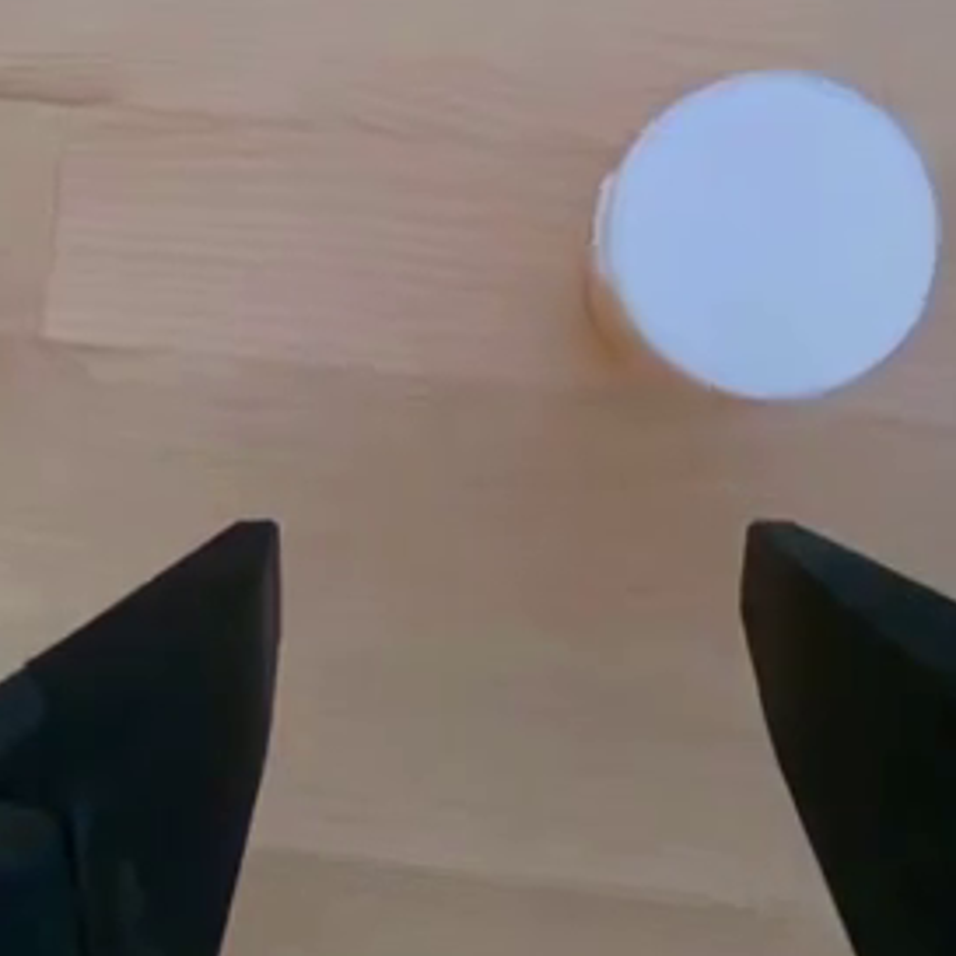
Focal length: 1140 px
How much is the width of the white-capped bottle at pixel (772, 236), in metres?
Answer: Approx. 0.04 metres.
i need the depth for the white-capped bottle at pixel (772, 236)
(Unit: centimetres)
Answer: Approx. 15 centimetres.
